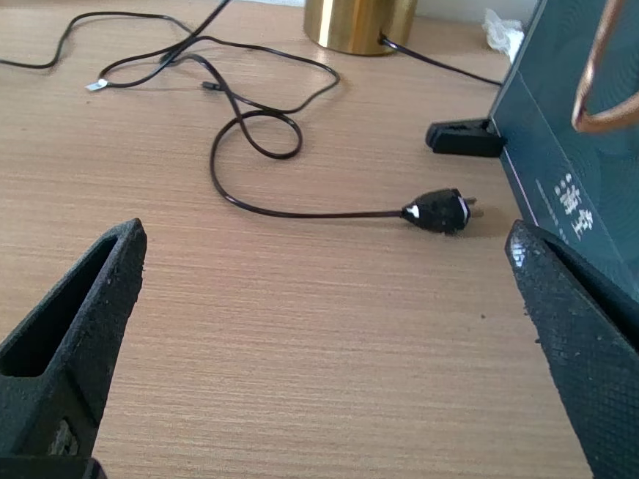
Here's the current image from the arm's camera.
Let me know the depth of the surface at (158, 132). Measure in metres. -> 0.37 m
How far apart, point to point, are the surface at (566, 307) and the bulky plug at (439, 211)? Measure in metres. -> 0.23 m
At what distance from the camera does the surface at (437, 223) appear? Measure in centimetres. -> 33 cm
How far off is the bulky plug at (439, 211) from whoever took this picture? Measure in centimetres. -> 33 cm
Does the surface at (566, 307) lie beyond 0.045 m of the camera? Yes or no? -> yes
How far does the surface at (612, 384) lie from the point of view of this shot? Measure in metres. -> 0.08 m
